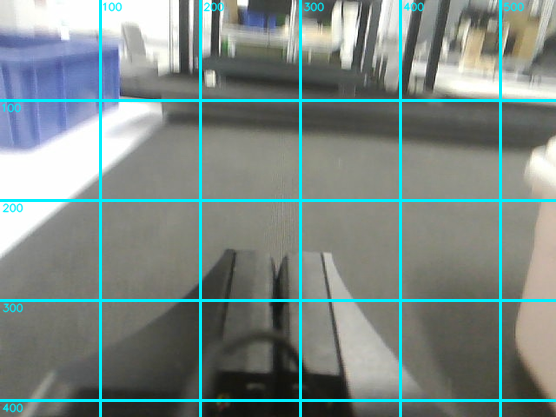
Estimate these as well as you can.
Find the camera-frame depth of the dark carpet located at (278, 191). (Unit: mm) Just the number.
614
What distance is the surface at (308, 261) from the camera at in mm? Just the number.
110
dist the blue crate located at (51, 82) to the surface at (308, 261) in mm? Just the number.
775
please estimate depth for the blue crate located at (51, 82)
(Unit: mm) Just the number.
750
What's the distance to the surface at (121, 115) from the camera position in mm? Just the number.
942
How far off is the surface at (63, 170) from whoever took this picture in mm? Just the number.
650
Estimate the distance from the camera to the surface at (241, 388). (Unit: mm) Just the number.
71
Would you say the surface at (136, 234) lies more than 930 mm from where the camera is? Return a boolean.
false
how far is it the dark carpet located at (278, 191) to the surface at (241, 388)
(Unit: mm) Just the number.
544
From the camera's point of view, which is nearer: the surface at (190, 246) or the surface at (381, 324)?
surface at (381, 324)
